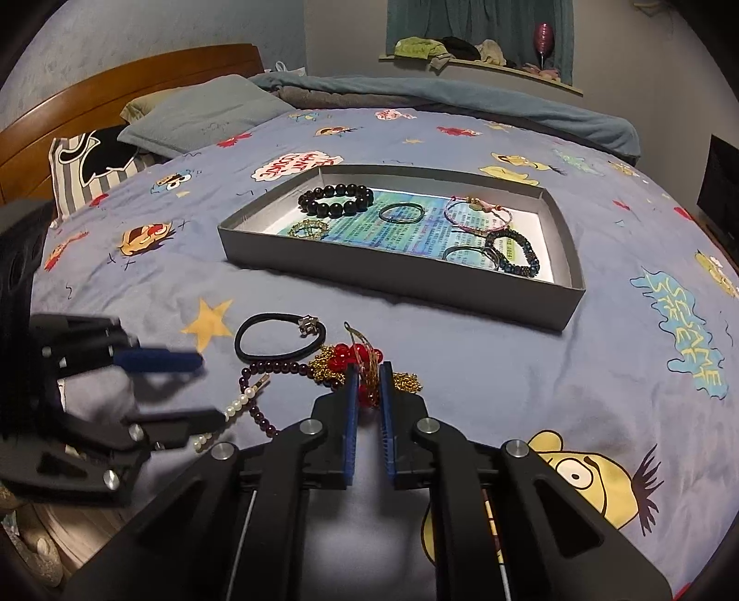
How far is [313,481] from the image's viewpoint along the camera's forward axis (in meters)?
0.065

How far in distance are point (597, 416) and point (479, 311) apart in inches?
4.04

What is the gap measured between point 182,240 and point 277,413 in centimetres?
26.8

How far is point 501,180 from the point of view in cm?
27.6

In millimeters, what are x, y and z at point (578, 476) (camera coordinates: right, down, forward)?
(110, 90, 95)

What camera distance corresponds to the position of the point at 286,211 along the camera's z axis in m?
0.315

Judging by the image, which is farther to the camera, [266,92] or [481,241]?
[266,92]

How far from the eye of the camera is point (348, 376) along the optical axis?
0.112 meters

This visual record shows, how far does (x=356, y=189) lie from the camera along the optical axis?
33.0 cm

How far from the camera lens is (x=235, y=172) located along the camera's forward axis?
18.37 inches

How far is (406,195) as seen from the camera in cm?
32.7

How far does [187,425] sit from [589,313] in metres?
0.264

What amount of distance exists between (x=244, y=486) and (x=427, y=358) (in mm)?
116

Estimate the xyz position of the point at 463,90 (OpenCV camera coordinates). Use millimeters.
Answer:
(396, -865, 872)

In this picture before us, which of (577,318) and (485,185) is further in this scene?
(485,185)

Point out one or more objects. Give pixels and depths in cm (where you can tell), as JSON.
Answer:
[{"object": "grey tray", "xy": [397, 272], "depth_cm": 17.9}, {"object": "wooden headboard", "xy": [92, 107]}, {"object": "bed", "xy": [600, 379], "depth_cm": 12.4}]

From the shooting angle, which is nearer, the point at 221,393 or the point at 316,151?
the point at 221,393

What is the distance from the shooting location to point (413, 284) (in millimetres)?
181
